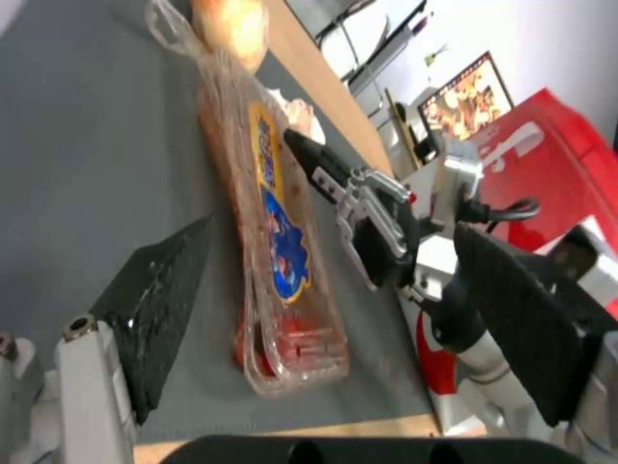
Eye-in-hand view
Prompt: Please report the distance between the lens and the spot at (510, 178).
Response: about 375 mm

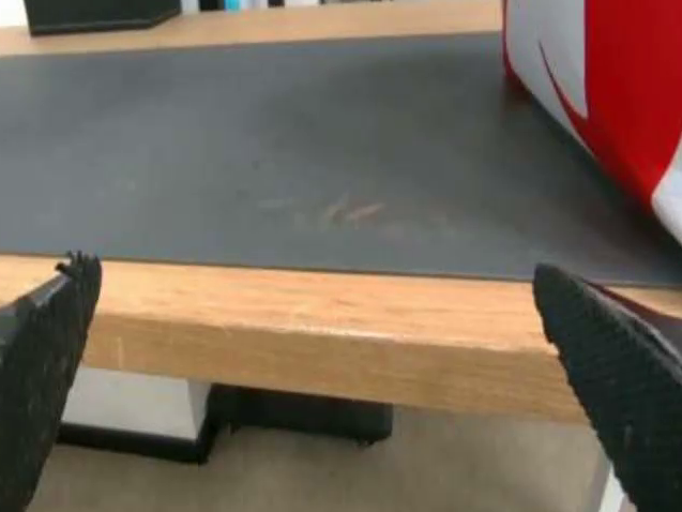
Prompt: Please report the distance between the lens and the spot at (409, 477).
Response: about 1186 mm

